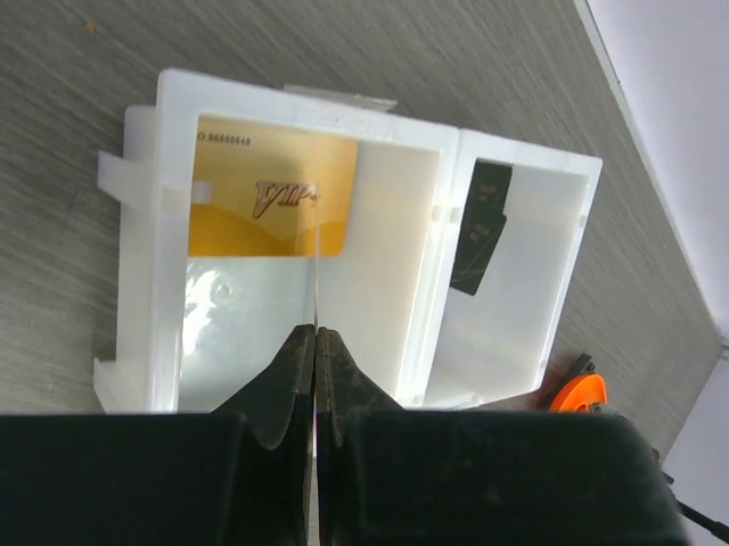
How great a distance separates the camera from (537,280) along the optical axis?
303 millimetres

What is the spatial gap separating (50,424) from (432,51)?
0.961 feet

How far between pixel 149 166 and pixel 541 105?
1.013ft

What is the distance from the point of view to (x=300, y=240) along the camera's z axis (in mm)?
224

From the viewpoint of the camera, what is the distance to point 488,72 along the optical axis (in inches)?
12.53

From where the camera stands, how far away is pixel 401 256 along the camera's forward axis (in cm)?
21.7

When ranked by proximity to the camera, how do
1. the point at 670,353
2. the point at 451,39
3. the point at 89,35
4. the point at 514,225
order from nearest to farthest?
the point at 89,35
the point at 451,39
the point at 514,225
the point at 670,353

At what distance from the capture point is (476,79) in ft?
1.03

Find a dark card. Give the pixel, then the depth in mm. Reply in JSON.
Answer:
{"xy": [476, 228], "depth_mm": 298}

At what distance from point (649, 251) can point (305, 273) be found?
1.495 feet

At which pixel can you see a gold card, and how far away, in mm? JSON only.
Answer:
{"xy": [271, 203], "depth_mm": 208}

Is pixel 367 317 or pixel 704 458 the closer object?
pixel 367 317

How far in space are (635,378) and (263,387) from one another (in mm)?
686

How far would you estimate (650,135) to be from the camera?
1.576 ft

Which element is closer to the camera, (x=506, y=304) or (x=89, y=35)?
(x=89, y=35)

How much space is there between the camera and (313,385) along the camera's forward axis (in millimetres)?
97

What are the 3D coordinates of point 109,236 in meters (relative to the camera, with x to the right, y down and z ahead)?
(-0.107, -0.016, 0.198)

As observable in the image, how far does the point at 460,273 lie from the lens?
301 mm

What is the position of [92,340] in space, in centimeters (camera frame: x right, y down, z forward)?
(-12.0, 3.0, 20.6)
